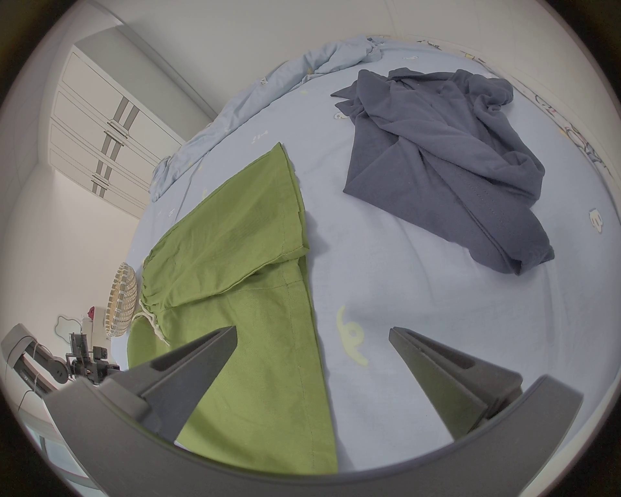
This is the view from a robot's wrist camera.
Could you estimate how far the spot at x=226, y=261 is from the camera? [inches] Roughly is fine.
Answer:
8 in
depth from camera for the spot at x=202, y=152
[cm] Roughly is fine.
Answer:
57 cm
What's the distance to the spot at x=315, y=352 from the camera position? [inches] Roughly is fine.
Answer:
5 in
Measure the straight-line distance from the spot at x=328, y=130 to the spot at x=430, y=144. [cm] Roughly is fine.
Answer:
18 cm
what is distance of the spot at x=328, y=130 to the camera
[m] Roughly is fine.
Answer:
0.25 m
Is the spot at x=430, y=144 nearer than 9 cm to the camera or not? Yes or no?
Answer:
no
